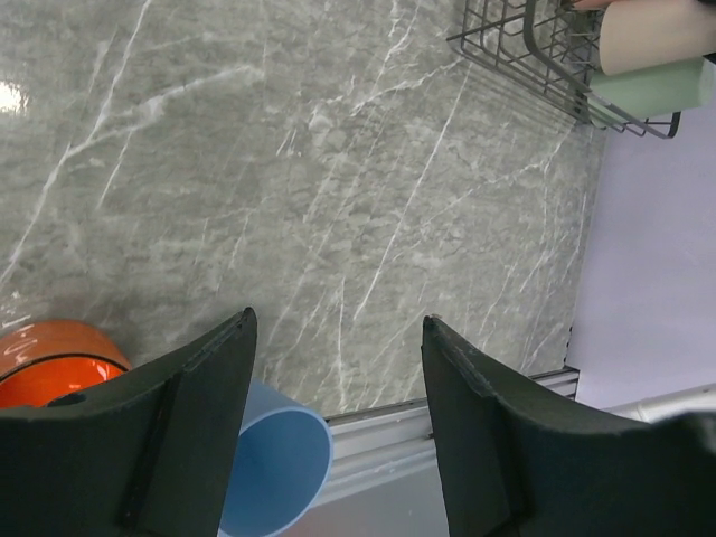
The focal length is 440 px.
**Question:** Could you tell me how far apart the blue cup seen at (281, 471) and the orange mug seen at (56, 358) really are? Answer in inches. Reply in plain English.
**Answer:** The distance is about 6.5 inches.

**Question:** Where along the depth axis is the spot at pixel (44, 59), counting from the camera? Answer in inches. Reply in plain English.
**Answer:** The spot at pixel (44, 59) sits about 10.4 inches away.

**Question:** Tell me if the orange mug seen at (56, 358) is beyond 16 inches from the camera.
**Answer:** no

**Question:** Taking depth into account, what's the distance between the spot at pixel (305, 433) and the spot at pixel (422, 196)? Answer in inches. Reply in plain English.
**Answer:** Somewhere around 11.3 inches.

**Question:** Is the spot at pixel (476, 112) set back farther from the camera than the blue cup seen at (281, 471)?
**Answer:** yes

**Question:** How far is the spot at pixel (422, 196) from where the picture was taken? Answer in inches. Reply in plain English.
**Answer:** It's about 19.1 inches away.

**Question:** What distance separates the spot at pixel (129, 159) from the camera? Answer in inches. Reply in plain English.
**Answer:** Roughly 11.9 inches from the viewpoint.

